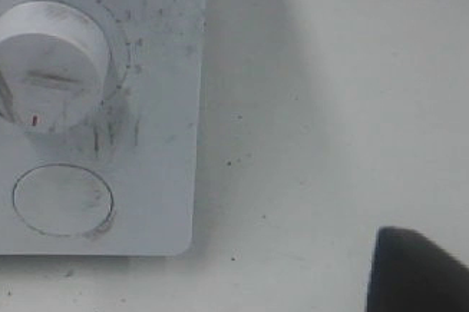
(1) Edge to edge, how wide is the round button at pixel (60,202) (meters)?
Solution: I'd say 0.036 m.
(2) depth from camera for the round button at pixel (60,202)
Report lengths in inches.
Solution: Estimated at 10.1 in.
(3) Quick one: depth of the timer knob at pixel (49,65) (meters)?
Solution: 0.206 m, roughly.
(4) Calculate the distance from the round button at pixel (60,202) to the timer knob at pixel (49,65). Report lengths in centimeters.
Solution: Around 7.0 cm.
